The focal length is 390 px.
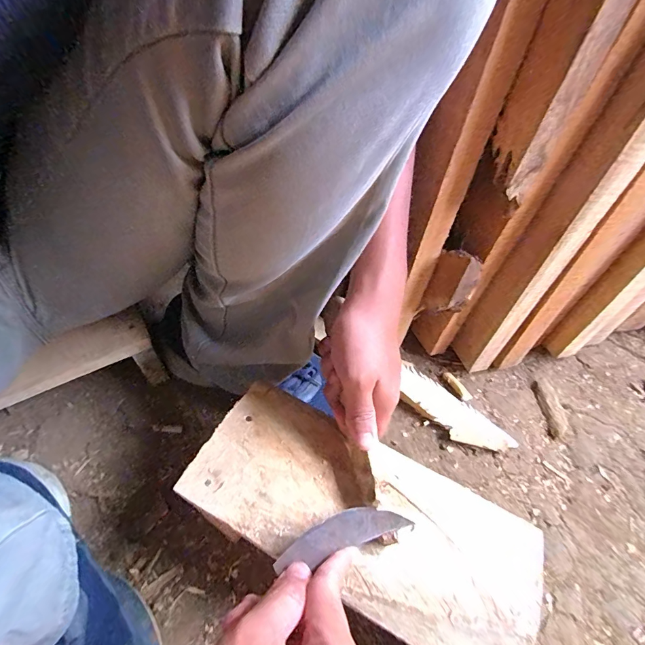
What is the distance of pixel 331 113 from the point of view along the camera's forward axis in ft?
0.51

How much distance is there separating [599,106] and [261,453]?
1.277 ft

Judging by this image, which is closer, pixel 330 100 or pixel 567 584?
pixel 330 100

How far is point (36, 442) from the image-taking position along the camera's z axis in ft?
1.48

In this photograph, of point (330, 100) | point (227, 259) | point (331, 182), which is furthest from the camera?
point (227, 259)

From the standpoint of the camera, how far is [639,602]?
1.234 ft

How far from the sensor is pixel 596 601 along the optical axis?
37.6 centimetres

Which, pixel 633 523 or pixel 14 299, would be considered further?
pixel 633 523

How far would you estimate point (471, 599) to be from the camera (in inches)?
10.74

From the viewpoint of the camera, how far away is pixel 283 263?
24.6 centimetres

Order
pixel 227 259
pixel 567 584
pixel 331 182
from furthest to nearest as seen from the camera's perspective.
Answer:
pixel 567 584 > pixel 227 259 > pixel 331 182

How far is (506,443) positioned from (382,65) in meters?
0.44

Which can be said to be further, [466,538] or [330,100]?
[466,538]

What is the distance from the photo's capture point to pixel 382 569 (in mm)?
281

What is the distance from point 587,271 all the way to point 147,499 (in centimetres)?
54.5

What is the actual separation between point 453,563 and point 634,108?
0.37 metres

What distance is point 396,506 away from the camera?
0.30 meters

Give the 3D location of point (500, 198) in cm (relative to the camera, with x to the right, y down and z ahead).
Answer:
(17.2, -12.0, 37.4)

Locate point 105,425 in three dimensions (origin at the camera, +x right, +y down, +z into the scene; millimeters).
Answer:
(-262, 124, 468)

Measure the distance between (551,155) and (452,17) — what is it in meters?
0.23

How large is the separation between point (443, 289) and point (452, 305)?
0.074 feet

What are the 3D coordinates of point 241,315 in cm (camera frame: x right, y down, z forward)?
(-7.4, -0.7, 35.5)

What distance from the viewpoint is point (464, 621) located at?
0.27m
